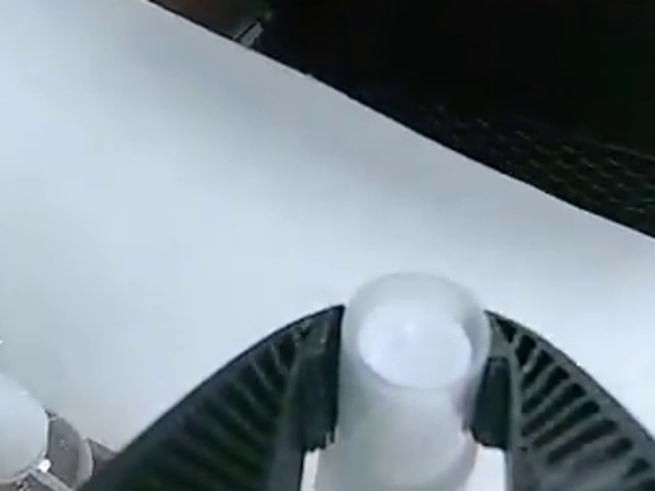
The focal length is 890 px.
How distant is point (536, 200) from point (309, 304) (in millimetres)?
143

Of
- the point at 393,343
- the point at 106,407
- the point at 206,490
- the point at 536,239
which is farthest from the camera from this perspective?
the point at 536,239

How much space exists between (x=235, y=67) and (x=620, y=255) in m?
0.234

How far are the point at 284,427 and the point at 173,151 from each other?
0.363 meters

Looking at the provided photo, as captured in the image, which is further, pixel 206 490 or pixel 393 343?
pixel 393 343

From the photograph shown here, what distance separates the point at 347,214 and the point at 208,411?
344 millimetres

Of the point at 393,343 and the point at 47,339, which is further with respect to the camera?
the point at 47,339

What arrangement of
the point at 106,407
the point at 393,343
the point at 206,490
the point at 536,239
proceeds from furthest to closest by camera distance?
the point at 536,239 > the point at 106,407 > the point at 393,343 > the point at 206,490

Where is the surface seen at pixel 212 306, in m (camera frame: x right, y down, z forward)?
(-0.051, 0.027, 0.407)

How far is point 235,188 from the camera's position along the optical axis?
448mm

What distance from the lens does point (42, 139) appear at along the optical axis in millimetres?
448

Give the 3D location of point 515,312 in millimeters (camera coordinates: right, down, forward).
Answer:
(91, 32, 428)

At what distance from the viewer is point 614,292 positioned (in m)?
0.443

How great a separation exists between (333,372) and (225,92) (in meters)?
0.375

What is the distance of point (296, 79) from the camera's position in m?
0.499

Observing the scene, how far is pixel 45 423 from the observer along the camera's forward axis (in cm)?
27.3

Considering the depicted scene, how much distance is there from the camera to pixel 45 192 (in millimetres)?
430

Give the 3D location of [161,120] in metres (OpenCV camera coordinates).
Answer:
(-0.086, -0.065, 0.467)

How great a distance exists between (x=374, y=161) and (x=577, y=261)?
119 mm

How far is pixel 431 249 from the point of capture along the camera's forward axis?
443 millimetres

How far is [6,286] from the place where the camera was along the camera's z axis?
399mm

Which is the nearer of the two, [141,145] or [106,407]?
[106,407]

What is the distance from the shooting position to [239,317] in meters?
0.406
